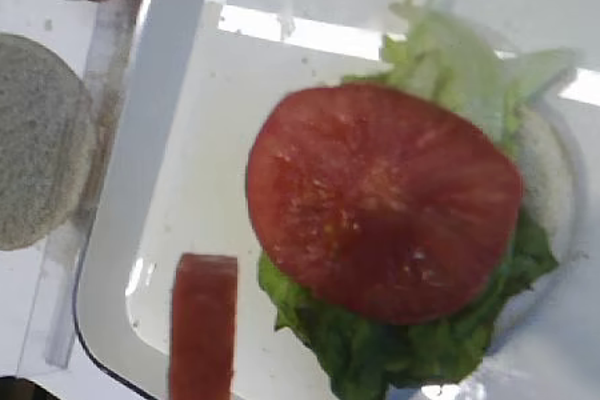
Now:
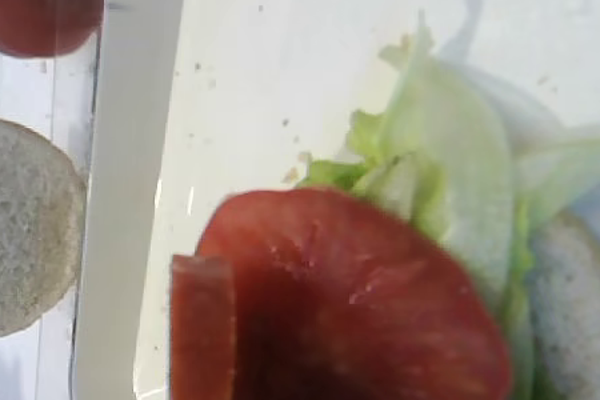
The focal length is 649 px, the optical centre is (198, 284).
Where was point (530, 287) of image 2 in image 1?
[514, 143]
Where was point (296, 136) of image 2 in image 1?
[313, 71]
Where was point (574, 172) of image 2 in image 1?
[539, 70]
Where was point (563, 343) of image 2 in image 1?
[531, 183]
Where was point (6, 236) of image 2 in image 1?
[28, 153]
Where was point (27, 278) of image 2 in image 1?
[38, 197]
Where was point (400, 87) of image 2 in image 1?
[418, 19]
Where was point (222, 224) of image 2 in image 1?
[283, 109]
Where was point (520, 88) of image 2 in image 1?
[493, 28]
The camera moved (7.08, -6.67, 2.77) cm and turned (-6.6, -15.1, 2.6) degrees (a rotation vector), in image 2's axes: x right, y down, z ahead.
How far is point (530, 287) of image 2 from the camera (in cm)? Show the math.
In image 1: (514, 143)
Lens distortion: small
Without the rotation = (514, 143) rotated by (6.6, 15.1, -2.6) degrees = (772, 3)
Disparity in y = 3 − 287 = -284 px
Pixels from centre = 3 − 284 = -281 px
Depth = (focal length × move down − pixels from centre × move ahead) / disparity = (649 × (-6.67) − (-281) × 2.77) / (-284) = (-4328.83 − (-778.37)) / (-284) = -3550.46 / (-284) = 12.5 cm
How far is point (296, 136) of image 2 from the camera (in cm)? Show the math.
In image 1: (313, 71)
Lens distortion: small
Without the rotation = (313, 71) rotated by (6.6, 15.1, -2.6) degrees = (500, -49)
Disparity in x = 500 − 296 = 204 px
Pixels from centre = 500 − 198 = 302 px
Depth = (focal length × move right − pixels from centre × move ahead) / disparity = (649 × 7.08 − 302 × 2.77) / 204 = (4594.92 − 836.54) / 204 = 3758.38 / 204 = 18.4 cm
